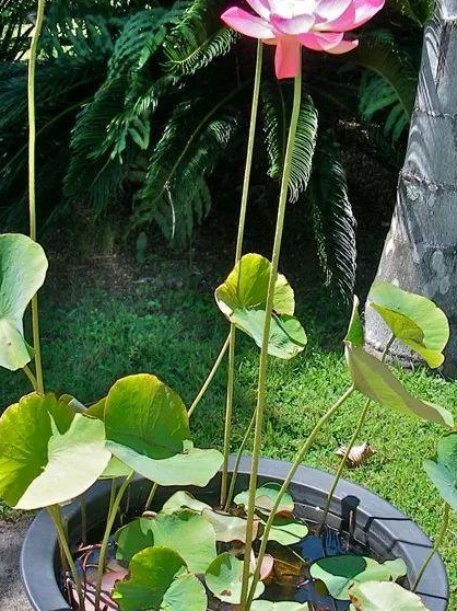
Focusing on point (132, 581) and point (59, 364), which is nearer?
point (132, 581)

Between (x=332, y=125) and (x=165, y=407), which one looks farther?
(x=332, y=125)

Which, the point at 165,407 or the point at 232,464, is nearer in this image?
the point at 165,407

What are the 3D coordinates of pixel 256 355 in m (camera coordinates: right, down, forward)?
(0.09, 0.17, 3.44)

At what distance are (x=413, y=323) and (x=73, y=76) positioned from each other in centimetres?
269

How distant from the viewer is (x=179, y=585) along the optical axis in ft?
5.11

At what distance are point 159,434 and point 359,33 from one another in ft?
8.51

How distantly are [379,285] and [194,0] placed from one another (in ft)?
7.70

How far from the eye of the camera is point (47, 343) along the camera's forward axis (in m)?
3.47

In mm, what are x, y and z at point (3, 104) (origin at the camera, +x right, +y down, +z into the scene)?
(-830, -740, 3796)

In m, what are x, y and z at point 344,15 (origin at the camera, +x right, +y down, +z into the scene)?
(0.15, -0.36, 1.31)

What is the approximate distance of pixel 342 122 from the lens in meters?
4.51

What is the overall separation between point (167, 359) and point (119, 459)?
182 centimetres

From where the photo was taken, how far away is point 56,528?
1.66 metres

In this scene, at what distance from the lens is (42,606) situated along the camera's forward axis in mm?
1562

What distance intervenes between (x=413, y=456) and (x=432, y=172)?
0.93 m

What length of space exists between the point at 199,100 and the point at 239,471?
220cm

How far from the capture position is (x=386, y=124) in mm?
3697

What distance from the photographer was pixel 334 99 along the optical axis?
4.04 m

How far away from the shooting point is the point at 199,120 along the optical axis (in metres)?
3.76

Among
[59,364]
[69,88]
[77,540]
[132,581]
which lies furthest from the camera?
[69,88]

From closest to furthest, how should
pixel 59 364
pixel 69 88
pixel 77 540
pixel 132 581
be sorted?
pixel 132 581 < pixel 77 540 < pixel 59 364 < pixel 69 88

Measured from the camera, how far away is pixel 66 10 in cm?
402
